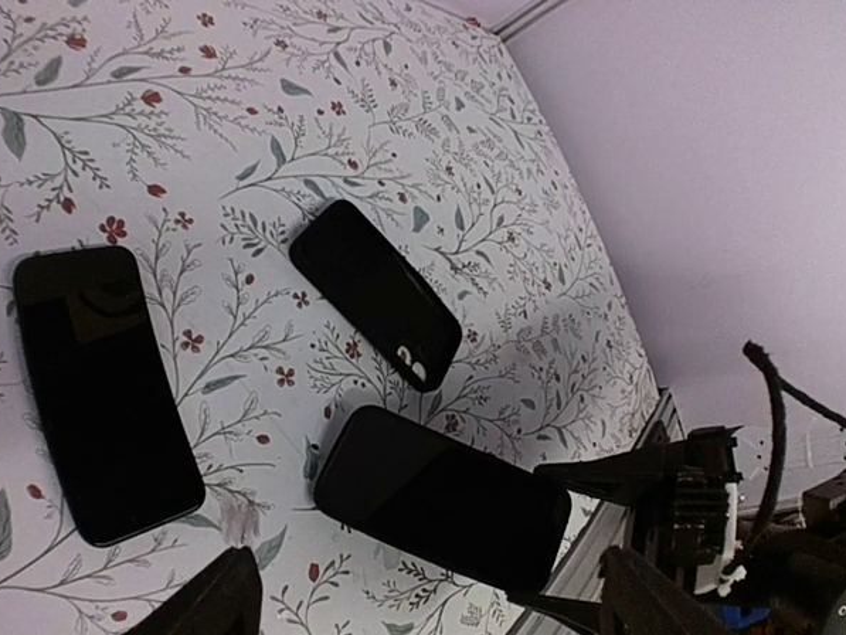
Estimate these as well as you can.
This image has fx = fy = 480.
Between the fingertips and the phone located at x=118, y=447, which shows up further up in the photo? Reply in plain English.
In the photo, the phone located at x=118, y=447 appears further up.

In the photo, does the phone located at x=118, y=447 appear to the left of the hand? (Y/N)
Y

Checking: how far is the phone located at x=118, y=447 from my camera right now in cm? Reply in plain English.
Along the camera's viewing axis, the phone located at x=118, y=447 is 19.5 cm out.

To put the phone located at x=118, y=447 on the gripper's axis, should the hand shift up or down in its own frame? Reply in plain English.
In gripper coordinates, the vertical direction toward the phone located at x=118, y=447 is down.

